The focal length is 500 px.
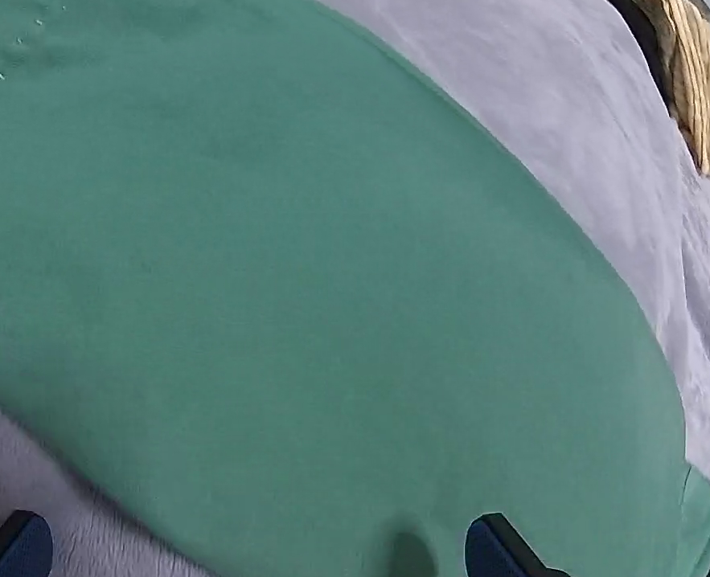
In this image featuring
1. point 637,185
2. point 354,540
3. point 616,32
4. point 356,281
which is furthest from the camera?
point 616,32

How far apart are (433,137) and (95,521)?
0.582ft

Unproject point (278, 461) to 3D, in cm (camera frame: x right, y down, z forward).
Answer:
(-1.8, 4.2, 11.5)

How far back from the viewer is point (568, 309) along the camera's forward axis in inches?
8.14

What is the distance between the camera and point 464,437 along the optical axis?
152 millimetres

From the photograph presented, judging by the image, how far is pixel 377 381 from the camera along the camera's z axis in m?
0.139

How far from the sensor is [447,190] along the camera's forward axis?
19.0 cm

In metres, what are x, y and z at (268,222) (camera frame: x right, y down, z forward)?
(-0.024, -0.019, 0.137)

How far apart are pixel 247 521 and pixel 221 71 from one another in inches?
5.27

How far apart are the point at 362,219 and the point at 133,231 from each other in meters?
0.071

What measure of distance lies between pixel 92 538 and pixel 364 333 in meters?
0.091

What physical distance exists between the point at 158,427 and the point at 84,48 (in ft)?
0.375

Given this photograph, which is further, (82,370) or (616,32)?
(616,32)

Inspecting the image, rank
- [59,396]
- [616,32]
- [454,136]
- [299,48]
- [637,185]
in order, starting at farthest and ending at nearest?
[616,32] > [637,185] > [454,136] > [299,48] > [59,396]

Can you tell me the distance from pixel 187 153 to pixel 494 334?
11.8 centimetres

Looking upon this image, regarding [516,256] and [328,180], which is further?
[516,256]

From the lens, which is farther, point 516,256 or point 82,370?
point 516,256

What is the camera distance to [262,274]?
0.130 meters

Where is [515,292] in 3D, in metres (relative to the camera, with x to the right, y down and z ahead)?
(0.063, 0.000, 0.189)

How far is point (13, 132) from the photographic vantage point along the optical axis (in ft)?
0.340

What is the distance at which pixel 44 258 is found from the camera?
99 mm

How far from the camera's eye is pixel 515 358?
0.582 feet

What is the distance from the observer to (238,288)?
0.125 m
